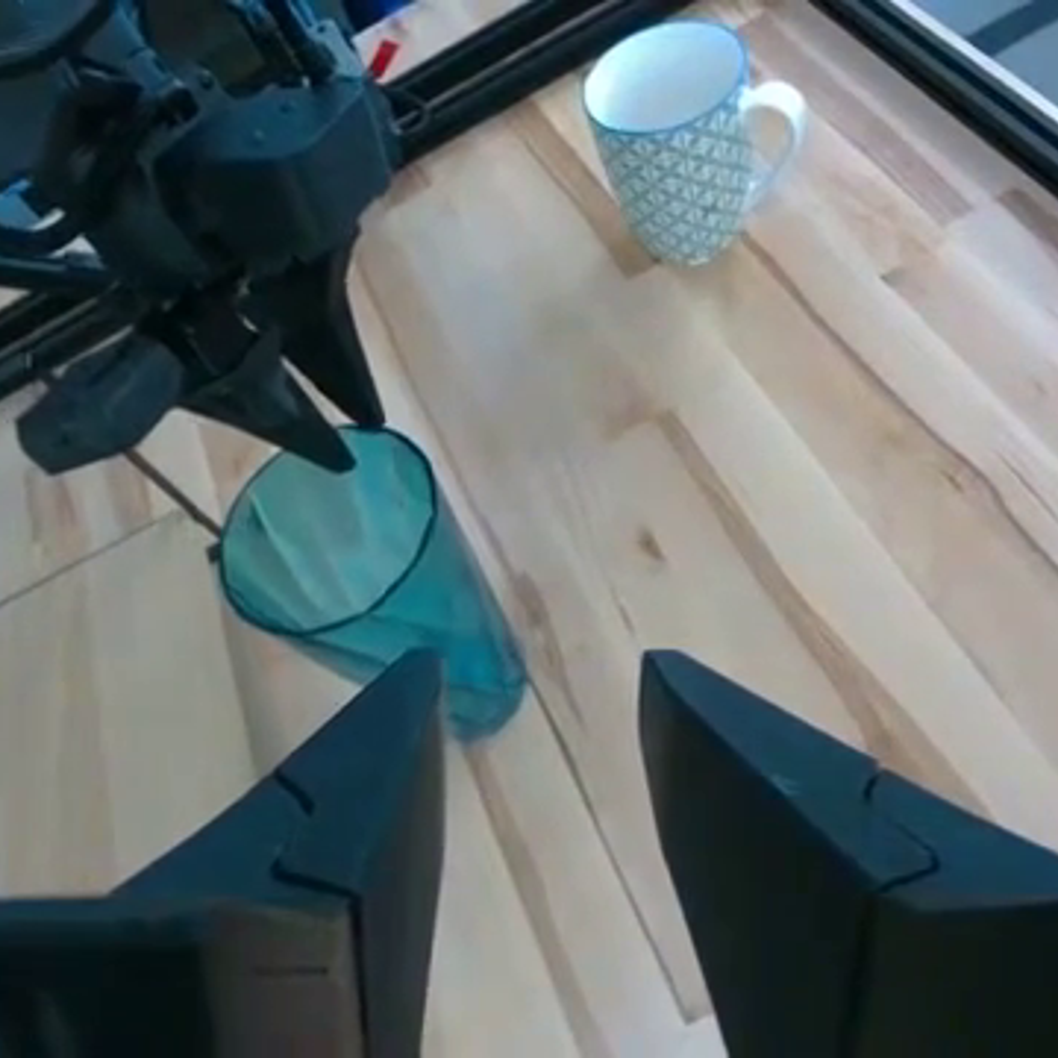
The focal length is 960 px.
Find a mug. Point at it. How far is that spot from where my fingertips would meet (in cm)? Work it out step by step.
Where the fingertips would meet: pixel (569, 690), depth ≈ 10.9 cm
Mug: pixel (671, 101), depth ≈ 50.4 cm
Ahead = object depth - fingertip depth = 50.4 - 10.9 = 39.5 cm
Right of the fingertips ≈ 9.3 cm
Down from the fingertips ≈ -24.3 cm
Distance = √(ahead² + right² + down²) = √(39.5² + 9.3² + (-24.3)²) = 47.3 cm
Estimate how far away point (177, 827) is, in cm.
44.7
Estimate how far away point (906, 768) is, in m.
0.396
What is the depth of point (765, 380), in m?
0.508
